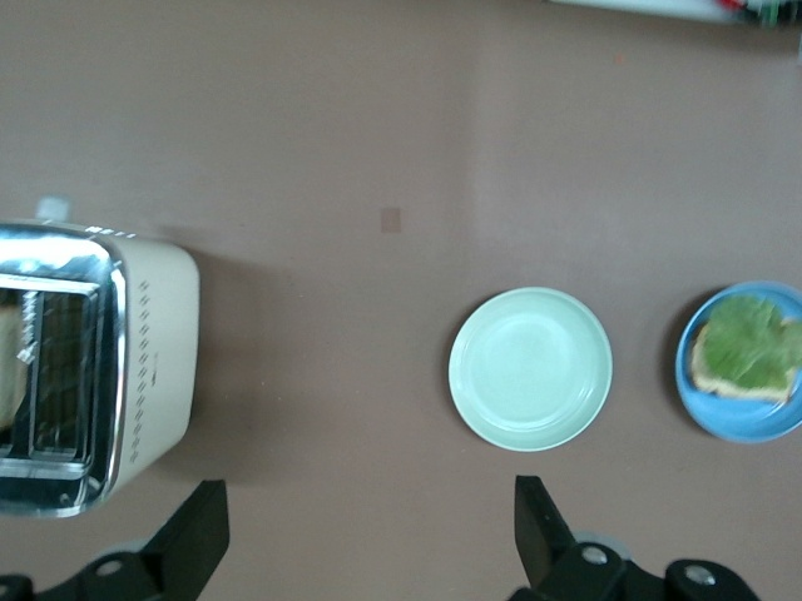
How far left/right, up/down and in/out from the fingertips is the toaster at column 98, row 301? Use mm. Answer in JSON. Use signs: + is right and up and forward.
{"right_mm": -243, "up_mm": 46, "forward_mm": 237}
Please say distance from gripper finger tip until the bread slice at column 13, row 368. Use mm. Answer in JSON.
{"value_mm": 395}
